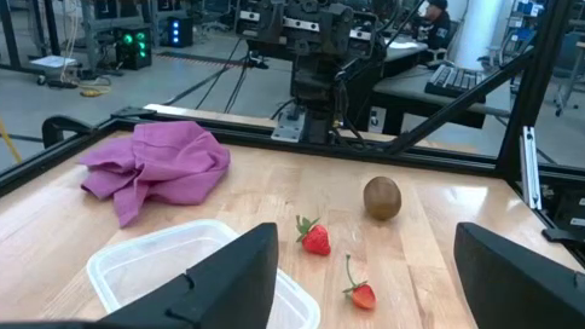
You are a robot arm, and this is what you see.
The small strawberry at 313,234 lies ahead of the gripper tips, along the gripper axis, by 297 mm.
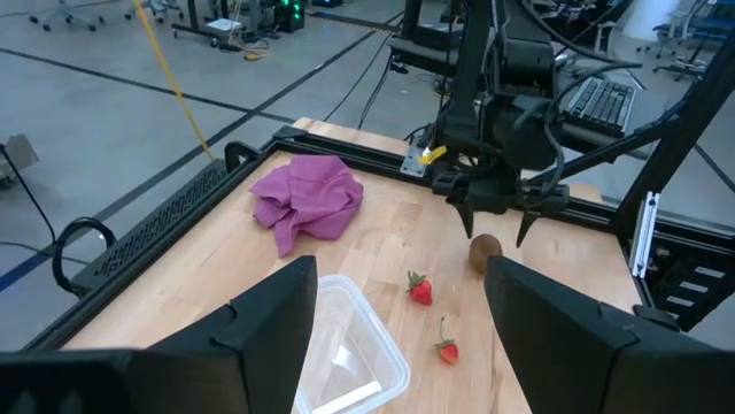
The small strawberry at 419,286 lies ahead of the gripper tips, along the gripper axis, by 365 mm.
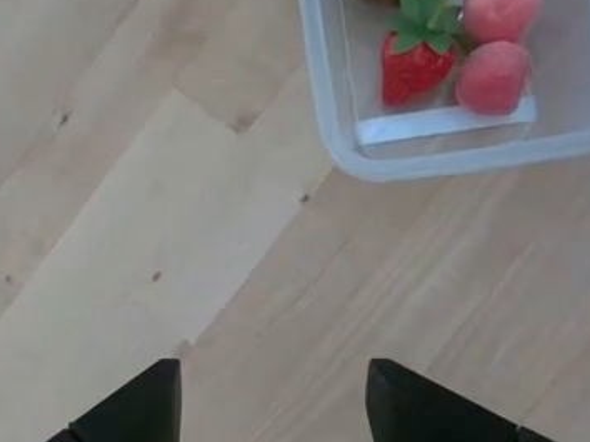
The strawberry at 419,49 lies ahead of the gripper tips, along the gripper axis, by 157 mm.
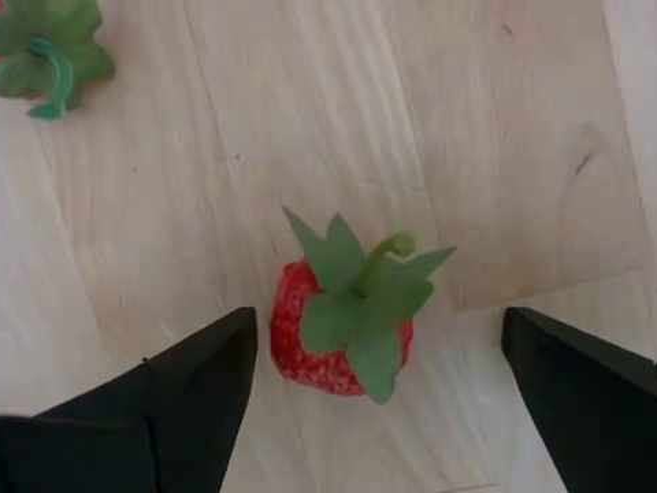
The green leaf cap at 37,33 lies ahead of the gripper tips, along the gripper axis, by 13 mm.
